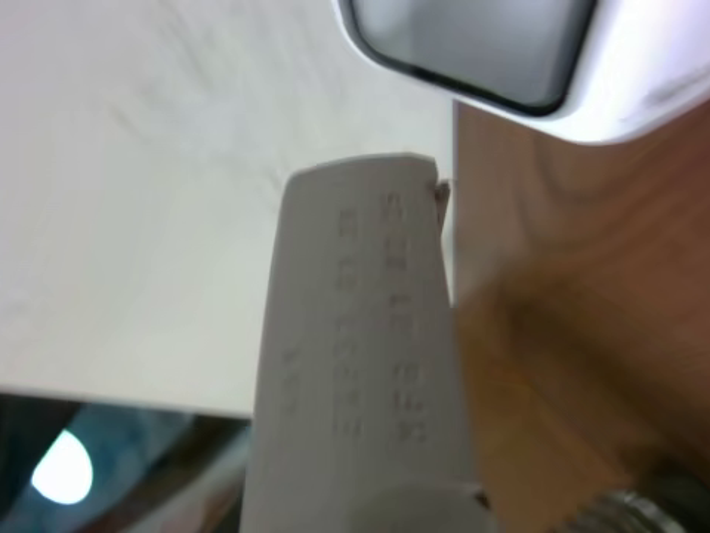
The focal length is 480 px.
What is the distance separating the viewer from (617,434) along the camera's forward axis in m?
0.57

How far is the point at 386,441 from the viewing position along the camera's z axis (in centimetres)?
6.4

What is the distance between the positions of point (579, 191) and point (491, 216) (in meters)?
0.15

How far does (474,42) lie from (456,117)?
22.6 centimetres

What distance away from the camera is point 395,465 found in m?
0.06

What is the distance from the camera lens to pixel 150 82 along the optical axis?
19.9cm

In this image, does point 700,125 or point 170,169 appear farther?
point 170,169

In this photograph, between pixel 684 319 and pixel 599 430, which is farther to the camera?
pixel 599 430

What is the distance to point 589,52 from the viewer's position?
13.3 cm

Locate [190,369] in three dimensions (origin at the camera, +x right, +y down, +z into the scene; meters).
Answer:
(-0.144, 0.089, 0.412)

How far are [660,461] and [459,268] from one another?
31.4 cm

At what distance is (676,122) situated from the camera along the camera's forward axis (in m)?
0.20

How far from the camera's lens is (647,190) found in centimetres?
24.9

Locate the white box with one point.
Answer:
(363, 369)

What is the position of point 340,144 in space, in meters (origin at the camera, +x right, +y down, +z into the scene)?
(-0.010, -0.080, 0.315)

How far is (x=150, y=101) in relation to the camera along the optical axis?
0.673ft

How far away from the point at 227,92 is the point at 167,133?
0.04 metres

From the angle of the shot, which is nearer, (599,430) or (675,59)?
(675,59)
